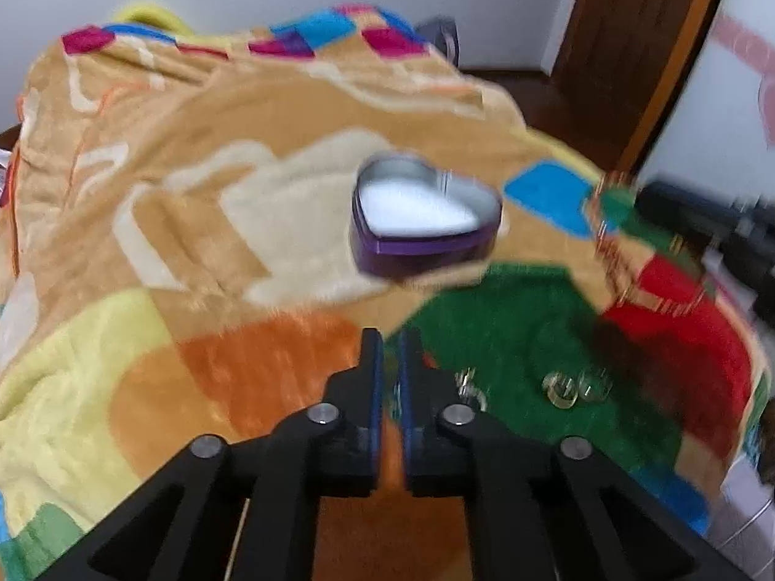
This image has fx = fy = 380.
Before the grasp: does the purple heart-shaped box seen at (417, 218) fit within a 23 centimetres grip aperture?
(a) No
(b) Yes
(b)
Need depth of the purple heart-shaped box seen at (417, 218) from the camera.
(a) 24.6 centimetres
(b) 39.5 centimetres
(a)
